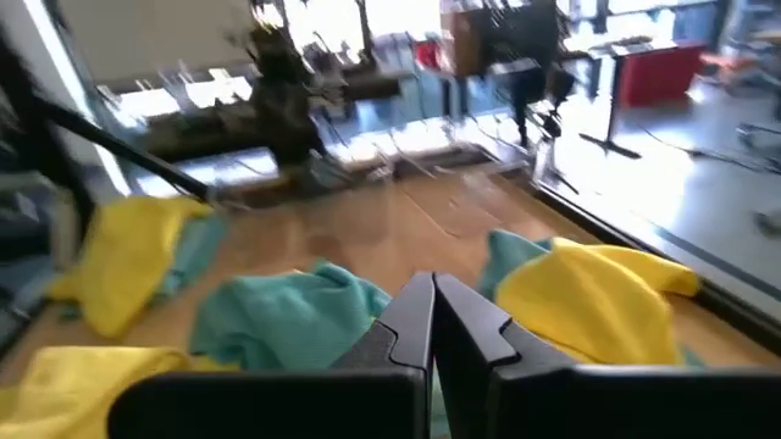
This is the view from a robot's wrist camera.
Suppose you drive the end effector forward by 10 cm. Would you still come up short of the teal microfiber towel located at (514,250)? yep
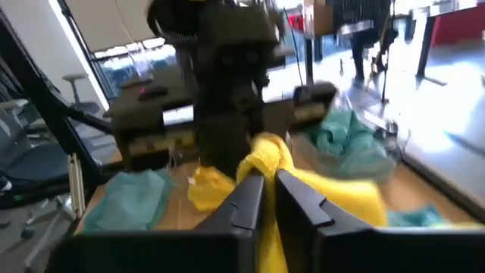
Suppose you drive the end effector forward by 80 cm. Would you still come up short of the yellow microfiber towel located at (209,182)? nope
